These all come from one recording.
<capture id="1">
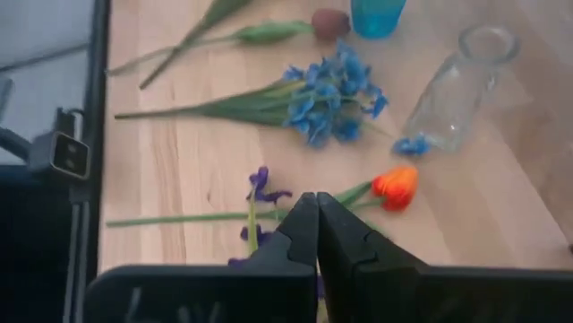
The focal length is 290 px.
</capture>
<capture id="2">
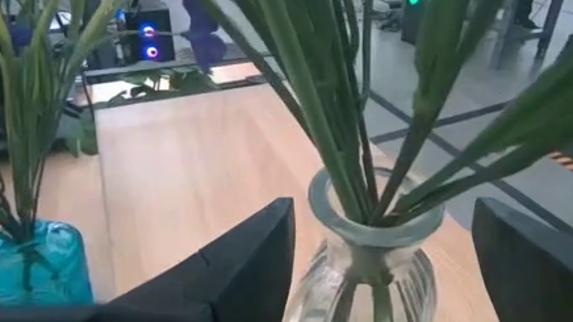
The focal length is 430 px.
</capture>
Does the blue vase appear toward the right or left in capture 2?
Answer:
Left
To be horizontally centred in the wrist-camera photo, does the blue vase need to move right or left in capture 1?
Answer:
Left
